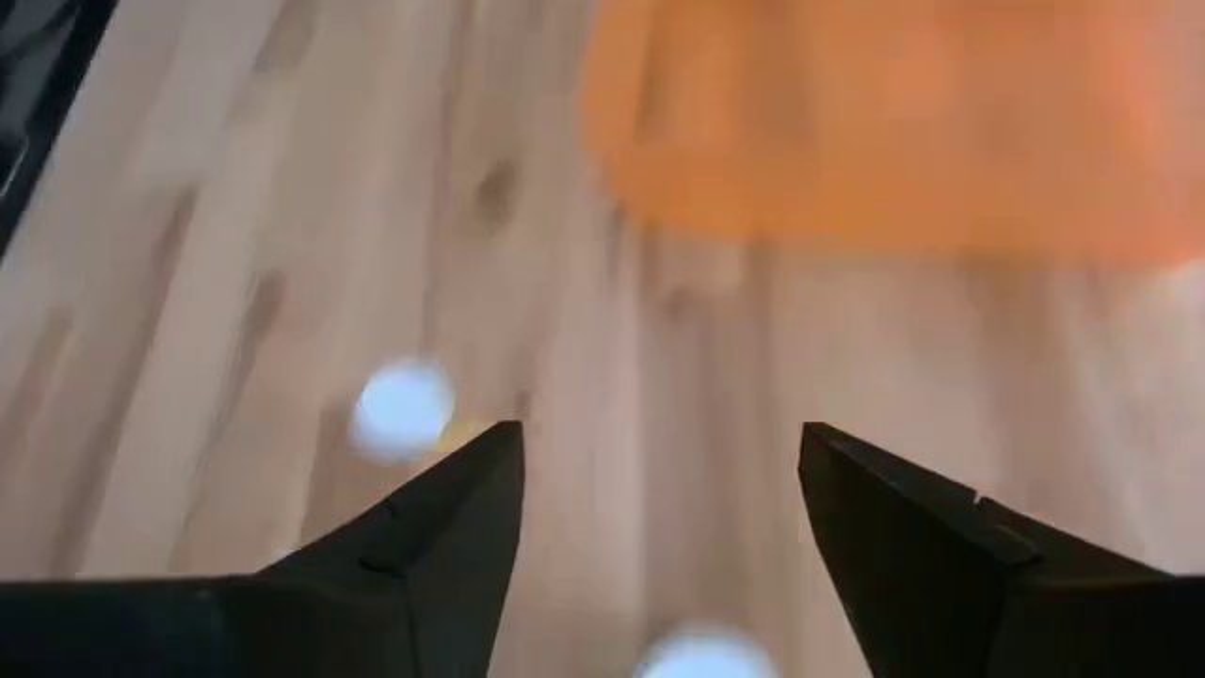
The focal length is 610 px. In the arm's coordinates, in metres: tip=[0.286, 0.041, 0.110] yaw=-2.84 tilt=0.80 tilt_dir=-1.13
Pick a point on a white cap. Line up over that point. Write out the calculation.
White cap: at (407, 398)
Spot straight below the gripper: (690, 534)
Gap right in the picture: about -0.112 m
Gap up in the picture: about 0.054 m
Picture right, in the arm's axes = (cos(yaw), sin(yaw)) = (cos(-2.84), sin(-2.84)) = (-0.955, -0.297)
Picture up, in the arm's axes = (-sin(yaw), cos(yaw)) = (0.297, -0.955)
Move = gap right * picture right + gap up * picture up = -0.112 * (-0.955, -0.297) + 0.054 * (0.297, -0.955) = (0.123, -0.018) m
Target = tip + move = (0.286, 0.041) + (0.123, -0.018) = (0.409, 0.023) m
Length of the move = sqrt(0.123^2 + (-0.018)^2) = 0.124 m
Lined up before the move (within 0.02 m)? 0.124 >= 0.02, so no
